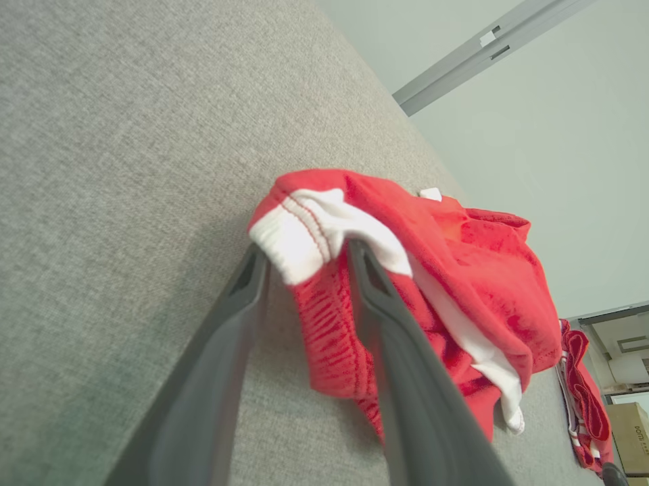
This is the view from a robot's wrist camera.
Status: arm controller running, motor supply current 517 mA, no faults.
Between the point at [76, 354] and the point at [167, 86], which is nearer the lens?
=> the point at [76, 354]
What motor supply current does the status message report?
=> 517 mA
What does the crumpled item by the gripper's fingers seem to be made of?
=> Soft fabric
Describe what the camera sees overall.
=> Two dark gripper fingers reach toward a crumpled red and white piece of clothing on a grey, fabric-like surface. A pale wall or panel runs along the upper right. More red fabric and a brown box are partly visible at the lower right.
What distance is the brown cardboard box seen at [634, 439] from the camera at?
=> roughly 2.770 m
